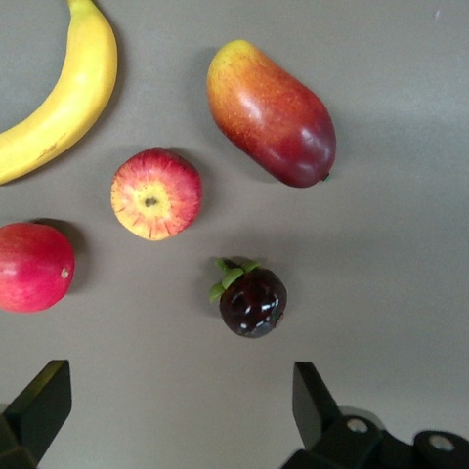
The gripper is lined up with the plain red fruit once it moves 132mm to the left and 29mm up.
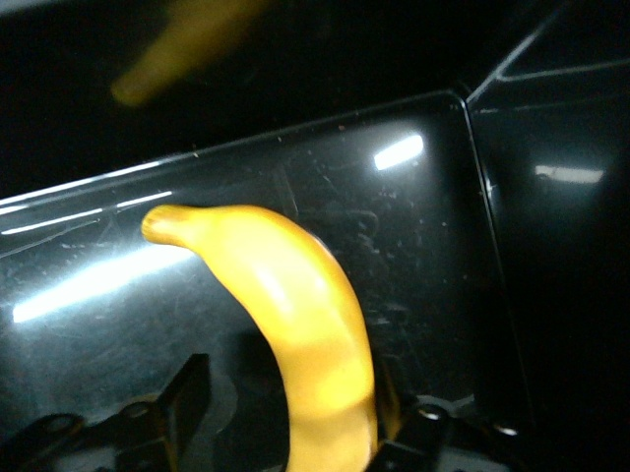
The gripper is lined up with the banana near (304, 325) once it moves 6mm to the right and 36mm up.
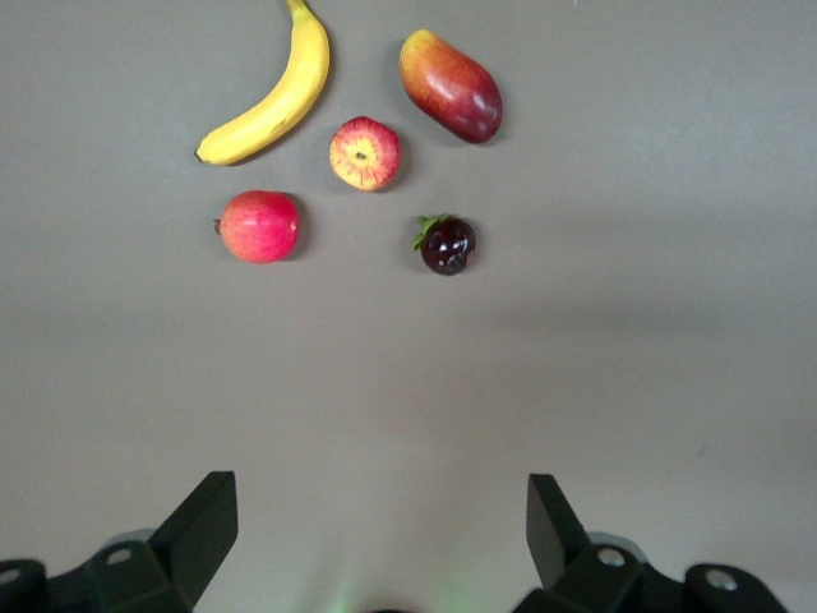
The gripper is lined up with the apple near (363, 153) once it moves 37mm to the left and 185mm up.
